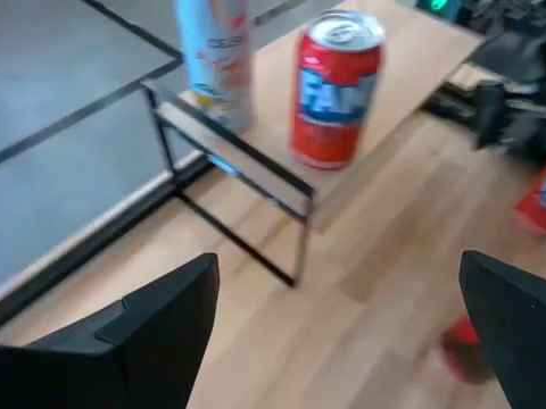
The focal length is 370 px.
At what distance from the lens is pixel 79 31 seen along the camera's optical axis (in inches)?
91.65

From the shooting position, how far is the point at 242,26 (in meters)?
0.281

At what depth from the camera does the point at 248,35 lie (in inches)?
11.48

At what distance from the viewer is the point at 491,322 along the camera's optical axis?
0.277 feet

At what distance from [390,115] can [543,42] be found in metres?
0.162

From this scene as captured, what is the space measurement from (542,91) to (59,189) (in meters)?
1.733

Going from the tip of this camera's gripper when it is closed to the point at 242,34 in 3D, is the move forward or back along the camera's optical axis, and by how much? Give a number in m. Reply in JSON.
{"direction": "forward", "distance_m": 0.177}

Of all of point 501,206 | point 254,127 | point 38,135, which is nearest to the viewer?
point 254,127

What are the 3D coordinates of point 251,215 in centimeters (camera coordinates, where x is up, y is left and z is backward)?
(-1.4, 2.6, -48.9)

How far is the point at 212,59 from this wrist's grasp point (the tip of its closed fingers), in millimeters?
237

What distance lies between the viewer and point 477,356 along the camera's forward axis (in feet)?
1.049

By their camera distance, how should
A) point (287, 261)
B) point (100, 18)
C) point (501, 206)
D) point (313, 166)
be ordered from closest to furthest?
1. point (313, 166)
2. point (287, 261)
3. point (501, 206)
4. point (100, 18)

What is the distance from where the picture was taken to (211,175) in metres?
0.527

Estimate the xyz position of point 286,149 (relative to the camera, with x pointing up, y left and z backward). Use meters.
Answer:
(0.053, -0.013, -0.353)

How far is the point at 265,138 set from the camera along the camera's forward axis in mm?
362

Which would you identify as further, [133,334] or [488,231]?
[488,231]

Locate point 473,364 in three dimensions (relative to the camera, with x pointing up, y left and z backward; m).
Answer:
(-0.151, -0.190, -0.329)

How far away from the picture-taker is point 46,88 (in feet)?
6.605

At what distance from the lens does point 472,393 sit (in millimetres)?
358

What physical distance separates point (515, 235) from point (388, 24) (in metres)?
0.341

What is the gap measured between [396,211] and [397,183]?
2.08 inches

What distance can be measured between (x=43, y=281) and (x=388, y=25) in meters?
0.531

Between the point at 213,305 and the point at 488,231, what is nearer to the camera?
the point at 213,305

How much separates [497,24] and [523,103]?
7.697ft

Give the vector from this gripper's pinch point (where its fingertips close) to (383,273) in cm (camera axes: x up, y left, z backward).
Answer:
(-6.4, -11.6, -33.2)

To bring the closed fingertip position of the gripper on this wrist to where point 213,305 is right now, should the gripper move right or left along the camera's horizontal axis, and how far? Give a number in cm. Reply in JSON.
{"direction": "left", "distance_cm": 3.7}

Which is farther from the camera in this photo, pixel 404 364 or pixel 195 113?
pixel 404 364
